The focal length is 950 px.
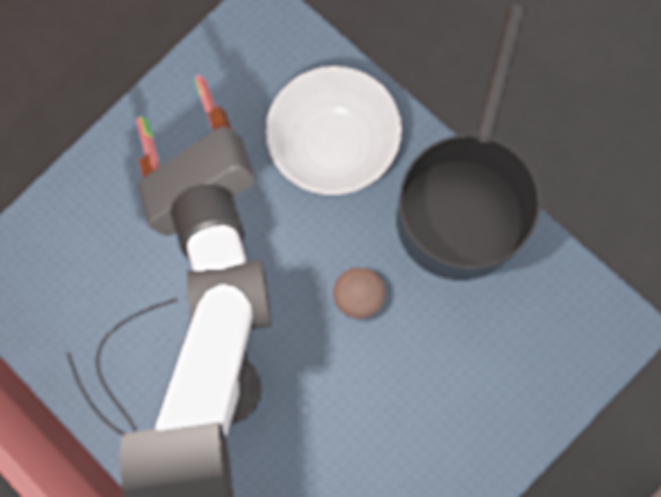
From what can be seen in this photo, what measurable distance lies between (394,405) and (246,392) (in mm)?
220

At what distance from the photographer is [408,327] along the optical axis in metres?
1.241

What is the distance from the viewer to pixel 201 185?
99.8 centimetres

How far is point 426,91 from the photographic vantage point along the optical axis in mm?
2038

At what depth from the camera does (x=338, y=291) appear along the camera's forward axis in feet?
3.925

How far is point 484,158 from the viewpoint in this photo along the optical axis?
1258 mm

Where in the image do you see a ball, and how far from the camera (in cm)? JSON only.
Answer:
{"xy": [358, 293], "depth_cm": 118.3}

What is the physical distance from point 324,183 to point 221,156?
287mm

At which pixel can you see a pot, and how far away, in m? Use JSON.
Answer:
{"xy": [471, 190], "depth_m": 1.277}

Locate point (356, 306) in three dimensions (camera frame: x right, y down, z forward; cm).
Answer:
(3.2, 7.3, 118.7)

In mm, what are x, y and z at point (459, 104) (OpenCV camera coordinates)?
(269, -302, 2031)

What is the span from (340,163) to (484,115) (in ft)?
0.661

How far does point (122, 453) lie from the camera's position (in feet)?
2.300

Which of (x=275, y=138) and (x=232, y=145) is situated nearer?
(x=232, y=145)

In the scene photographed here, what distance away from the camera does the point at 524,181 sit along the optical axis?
1.218m

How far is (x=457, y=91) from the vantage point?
2.038 meters

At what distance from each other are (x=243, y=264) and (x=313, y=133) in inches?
15.51

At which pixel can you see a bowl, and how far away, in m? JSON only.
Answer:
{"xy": [333, 131], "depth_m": 1.296}
